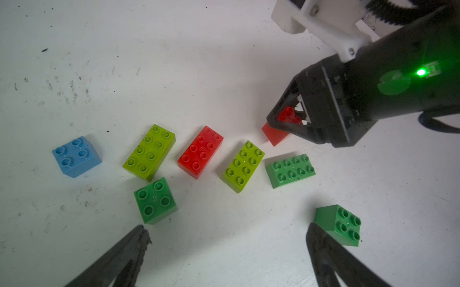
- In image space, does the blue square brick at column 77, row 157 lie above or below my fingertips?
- The blue square brick at column 77, row 157 appears above the fingertips in the photo.
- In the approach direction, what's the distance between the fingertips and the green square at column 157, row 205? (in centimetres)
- About 5.3 cm.
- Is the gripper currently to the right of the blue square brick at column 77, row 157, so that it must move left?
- Yes.
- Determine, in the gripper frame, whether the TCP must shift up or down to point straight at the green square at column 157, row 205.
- It's down in the gripper's frame.
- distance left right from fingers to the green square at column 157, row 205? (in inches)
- 2.7 in left.
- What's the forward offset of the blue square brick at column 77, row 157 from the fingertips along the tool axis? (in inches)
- It's 3.6 in.
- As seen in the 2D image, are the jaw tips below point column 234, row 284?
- No.
